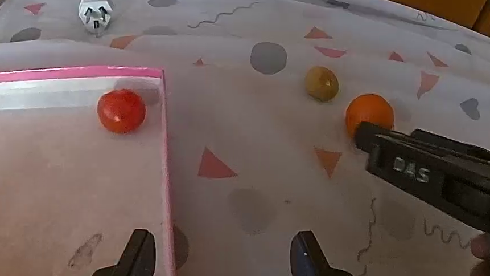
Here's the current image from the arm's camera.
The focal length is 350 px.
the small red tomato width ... 29 millimetres
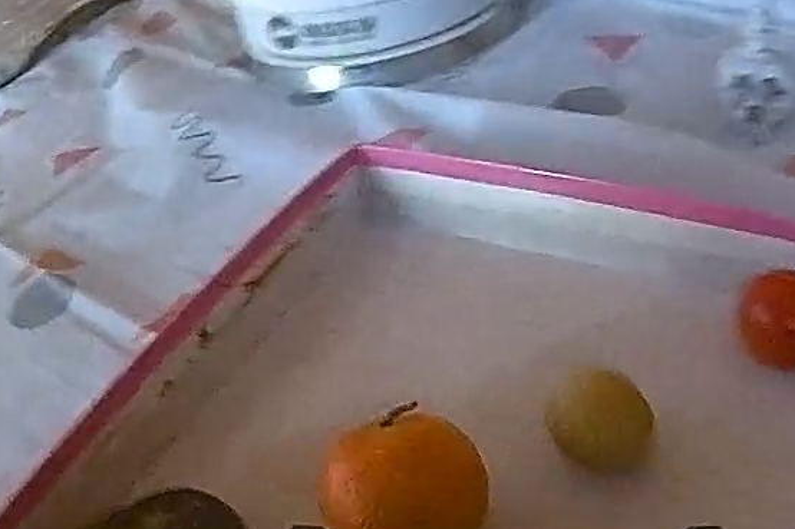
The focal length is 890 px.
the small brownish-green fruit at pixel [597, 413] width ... 29 millimetres
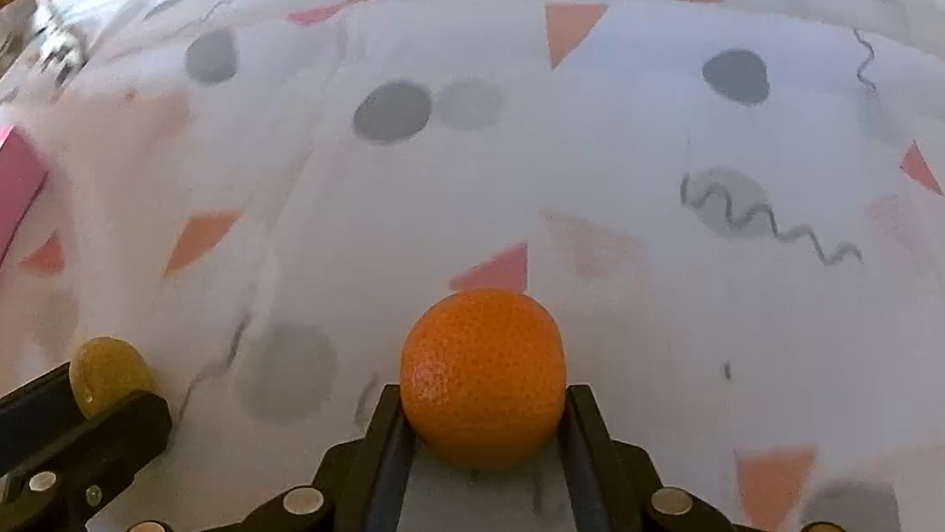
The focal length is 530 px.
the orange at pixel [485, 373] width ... 34 millimetres
